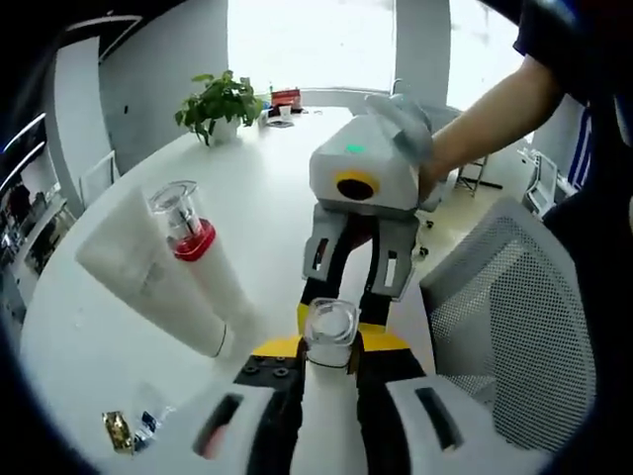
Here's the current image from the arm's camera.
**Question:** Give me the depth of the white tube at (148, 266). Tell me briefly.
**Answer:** Maybe 9.3 cm.

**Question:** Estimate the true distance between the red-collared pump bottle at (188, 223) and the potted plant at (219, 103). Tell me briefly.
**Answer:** They're about 77.4 cm apart.

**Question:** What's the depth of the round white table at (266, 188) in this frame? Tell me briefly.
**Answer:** Depth: 45.3 cm.

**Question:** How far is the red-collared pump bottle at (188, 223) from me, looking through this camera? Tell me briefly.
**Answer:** It's roughly 13.1 cm from the lens.

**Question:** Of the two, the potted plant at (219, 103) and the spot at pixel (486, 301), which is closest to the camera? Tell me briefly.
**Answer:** The spot at pixel (486, 301) is closer to the camera.

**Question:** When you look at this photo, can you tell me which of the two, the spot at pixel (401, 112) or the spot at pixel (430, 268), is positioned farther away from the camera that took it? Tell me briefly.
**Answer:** The spot at pixel (430, 268) is deeper.

